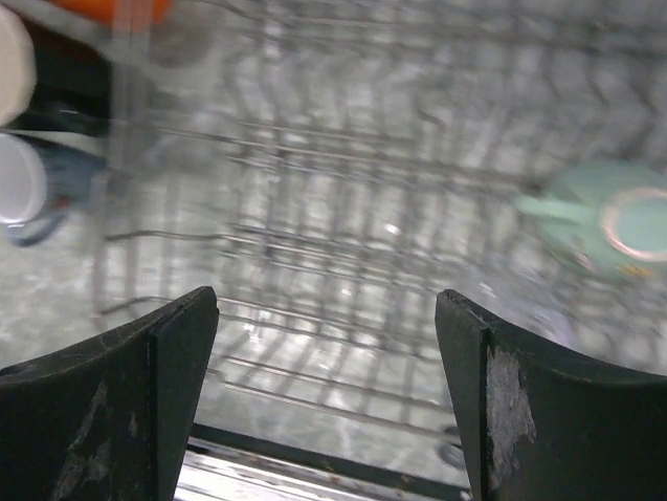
Pixel (251, 377) to pixel (458, 215), how far? Give it in mm.
roughly 244 mm
need distance pixel (590, 40) to pixel (470, 193)
Give it in mm.
roughly 135 mm
What's the range from the camera to pixel (590, 40)? Give it in mm.
roughly 289 mm
Is pixel (349, 323) at less than 700 mm from the camera? Reply YES or NO.
YES
Is pixel (507, 41) further back in the scene than pixel (251, 377)? Reply YES or NO.
NO
What is the depth value of pixel (458, 215)? Give it in mm.
roughly 330 mm
What's the camera depth reading for pixel (470, 193)? Give it in mm.
roughly 325 mm
What's the 3D distance pixel (54, 234) to pixel (507, 41)? Give it in mm.
roughly 456 mm
